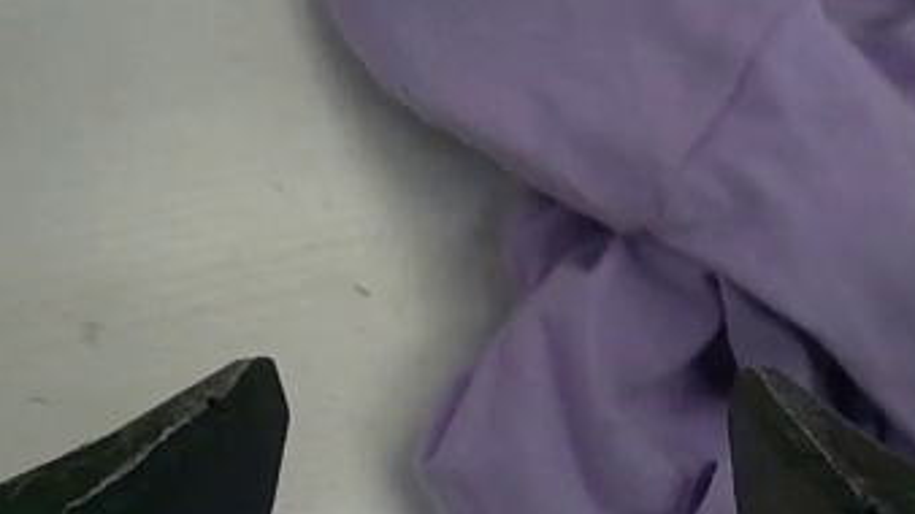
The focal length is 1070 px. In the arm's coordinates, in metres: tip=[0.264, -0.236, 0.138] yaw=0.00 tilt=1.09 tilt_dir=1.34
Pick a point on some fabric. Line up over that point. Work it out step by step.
Fabric: at (810, 163)
Where the gripper would land: (326, 407)
Offset right in the image ~ 0.100 m
Offset up in the image ~ 0.056 m
Image right, in the arm's axes = (cos(yaw), sin(yaw)) = (cos(0.00), sin(0.00)) = (1.000, 0.000)
Image up, in the arm's axes = (-sin(yaw), cos(yaw)) = (0.000, 1.000)
Move = offset right * image right + offset up * image up = 0.100 * (1.000, 0.000) + 0.056 * (0.000, 1.000) = (0.100, 0.056) m
New position = tip + move = (0.264, -0.236) + (0.100, 0.056) = (0.364, -0.180) m
Length of the move = sqrt(0.100**2 + 0.056**2) = 0.115 m
Lined up already (within 0.02 m)? 0.115 >= 0.02, so no
